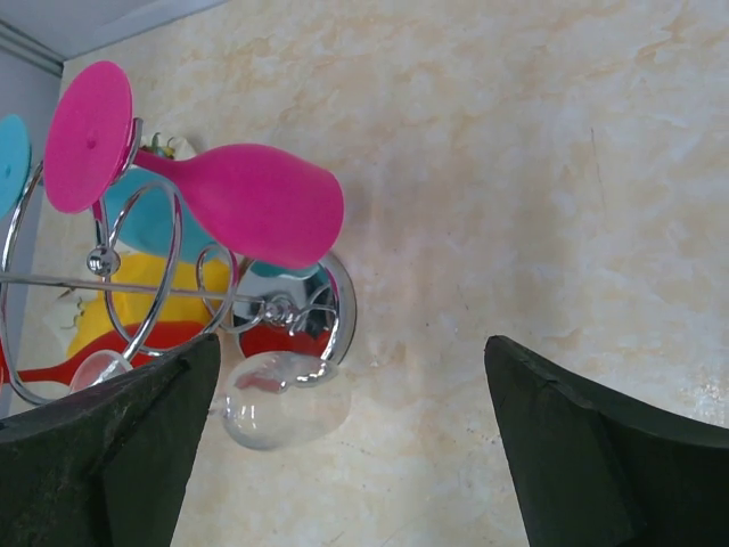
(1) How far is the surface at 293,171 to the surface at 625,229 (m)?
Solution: 0.245
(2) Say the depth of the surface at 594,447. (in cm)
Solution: 8.1
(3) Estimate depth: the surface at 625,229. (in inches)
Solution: 12.9
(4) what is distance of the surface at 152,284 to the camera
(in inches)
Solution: 20.1
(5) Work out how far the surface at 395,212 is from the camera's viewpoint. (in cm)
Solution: 42.2
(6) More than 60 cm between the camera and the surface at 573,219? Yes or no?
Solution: no
